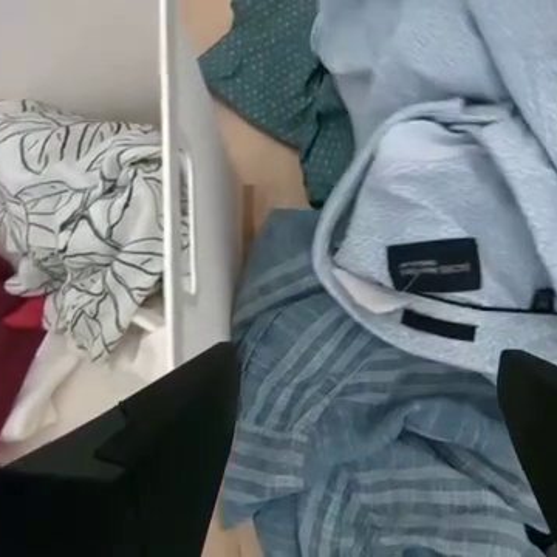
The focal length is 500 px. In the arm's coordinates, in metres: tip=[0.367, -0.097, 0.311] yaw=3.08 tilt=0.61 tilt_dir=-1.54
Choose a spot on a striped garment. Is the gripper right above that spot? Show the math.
Striped garment: at (355, 433)
Where the gripper would land: (363, 398)
Gap right in the picture ≈ -0.006 m
Gap up in the picture ≈ -0.023 m
Picture right, in the arm's axes = (cos(yaw), sin(yaw)) = (cos(3.08), sin(3.08)) = (-0.998, 0.062)
Picture up, in the arm's axes = (-sin(yaw), cos(yaw)) = (-0.062, -0.998)
Move = gap right × picture right + gap up × picture up = -0.006 × (-0.998, 0.062) + (-0.023) × (-0.062, -0.998) = (0.007, 0.023) m
Goal = tip + move = (0.367, -0.097) + (0.007, 0.023) = (0.374, -0.074) m
Distance to move = √(0.007² + 0.023²) = 0.024 m
Lined up (within 0.02 m)? 0.024 ≥ 0.02, so no
